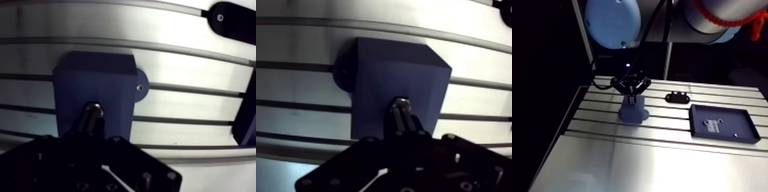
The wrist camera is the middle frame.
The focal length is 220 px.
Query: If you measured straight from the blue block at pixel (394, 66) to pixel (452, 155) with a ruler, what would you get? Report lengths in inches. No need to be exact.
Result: About 3 inches apart.
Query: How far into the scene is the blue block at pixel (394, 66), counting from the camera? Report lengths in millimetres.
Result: I'd say 166 millimetres.
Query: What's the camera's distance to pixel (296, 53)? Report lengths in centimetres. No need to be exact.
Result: 22 centimetres, roughly.
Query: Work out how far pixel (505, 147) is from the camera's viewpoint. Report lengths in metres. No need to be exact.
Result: About 0.33 metres from the camera.
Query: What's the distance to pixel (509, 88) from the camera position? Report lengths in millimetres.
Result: Approximately 281 millimetres.
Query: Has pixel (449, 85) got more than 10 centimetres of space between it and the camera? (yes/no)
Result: Yes.
